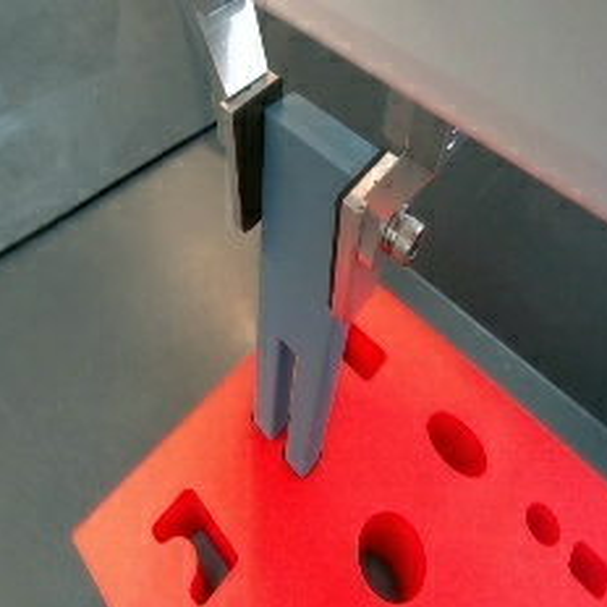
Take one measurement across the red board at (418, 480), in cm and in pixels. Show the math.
Physical span ≈ 27.1 cm
Opposite edges: (126, 480), (603, 480)
Span in the image = 603 - 126 = 477 px
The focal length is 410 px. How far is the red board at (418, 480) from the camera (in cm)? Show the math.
Distance = focal length × physical span / span in the image = 410 × 27.1 / 477 = 23.3 cm
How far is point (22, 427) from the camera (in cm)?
28.7
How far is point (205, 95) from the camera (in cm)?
47.3
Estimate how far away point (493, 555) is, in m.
0.211
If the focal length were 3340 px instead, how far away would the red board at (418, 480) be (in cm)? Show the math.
Distance = focal length × physical span / span in the image = 3340 × 27.1 / 477 = 189.8 cm
